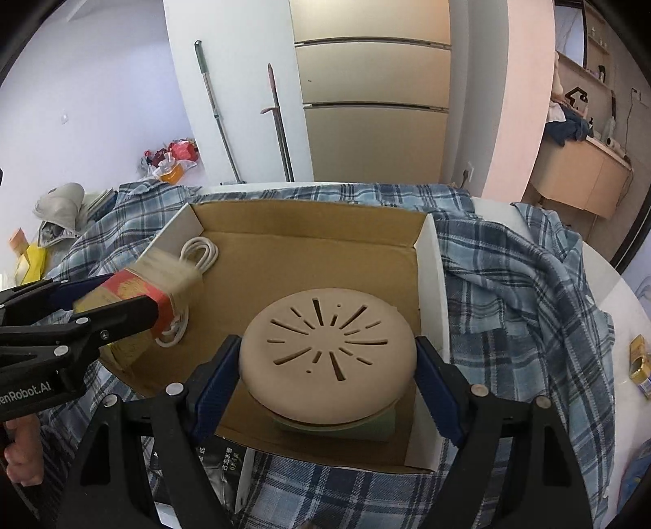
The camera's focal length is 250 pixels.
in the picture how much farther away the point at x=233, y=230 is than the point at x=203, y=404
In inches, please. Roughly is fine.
Around 7 inches.

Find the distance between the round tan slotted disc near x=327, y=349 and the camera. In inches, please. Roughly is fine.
Around 4 inches.

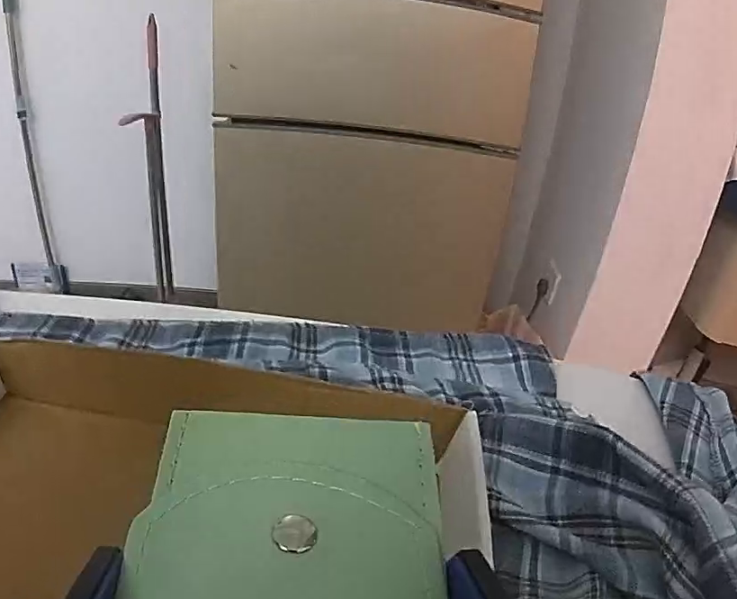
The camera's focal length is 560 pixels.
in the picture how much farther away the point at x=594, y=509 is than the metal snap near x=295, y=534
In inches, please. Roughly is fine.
Around 5 inches.

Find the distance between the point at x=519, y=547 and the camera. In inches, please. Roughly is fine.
Around 9 inches.

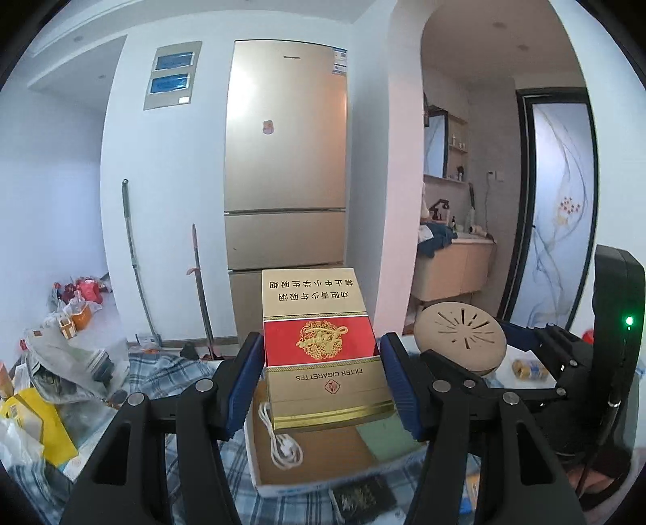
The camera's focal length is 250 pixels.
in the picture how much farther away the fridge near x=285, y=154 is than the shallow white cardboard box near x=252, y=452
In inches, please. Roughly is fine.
Around 28 inches.

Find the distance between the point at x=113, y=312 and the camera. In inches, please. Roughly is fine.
Around 72 inches.

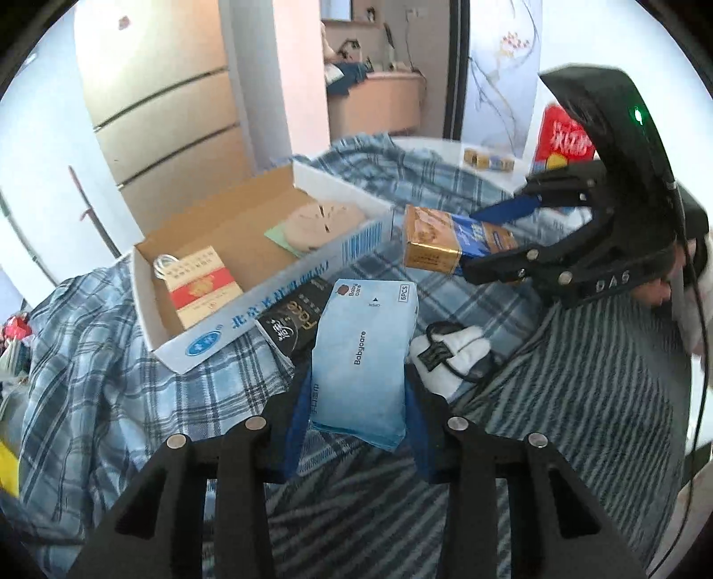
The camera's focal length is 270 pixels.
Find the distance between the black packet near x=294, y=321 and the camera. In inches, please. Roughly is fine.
Around 8 inches.

